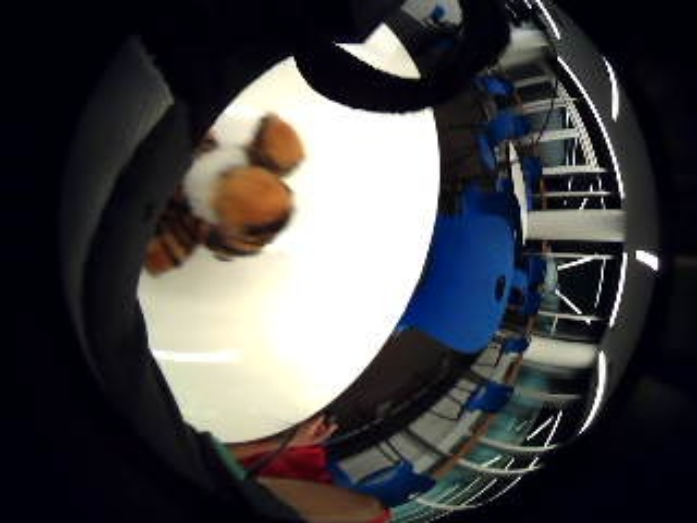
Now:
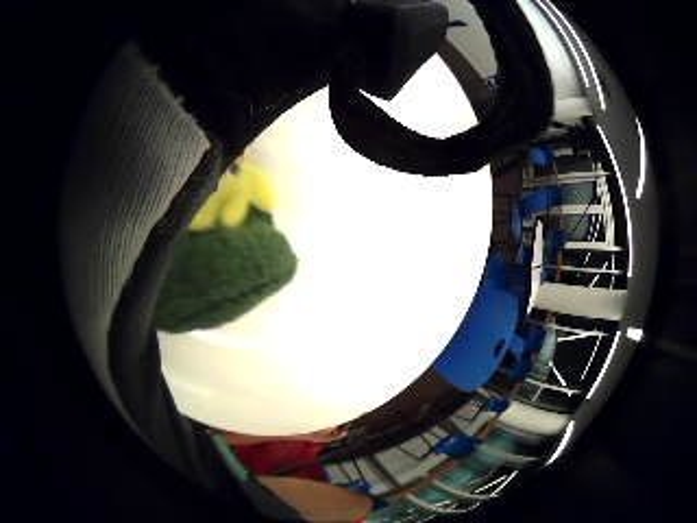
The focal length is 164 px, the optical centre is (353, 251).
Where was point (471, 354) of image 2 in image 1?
[467, 299]
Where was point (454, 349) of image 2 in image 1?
[443, 298]
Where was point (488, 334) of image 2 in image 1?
[485, 274]
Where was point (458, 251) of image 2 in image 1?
[365, 129]
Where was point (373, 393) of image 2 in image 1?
[288, 389]
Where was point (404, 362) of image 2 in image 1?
[320, 336]
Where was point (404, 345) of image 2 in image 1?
[296, 304]
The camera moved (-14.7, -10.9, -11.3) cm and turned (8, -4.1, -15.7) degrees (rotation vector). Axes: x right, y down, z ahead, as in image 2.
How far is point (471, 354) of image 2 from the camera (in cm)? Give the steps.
Match in image 1: (467, 299)
Lens distortion: too large to triangulate
Estimated depth: about 47.5 cm
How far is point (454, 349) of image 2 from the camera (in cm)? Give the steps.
Match in image 1: (443, 298)
Lens distortion: too large to triangulate
Estimated depth: about 51.9 cm
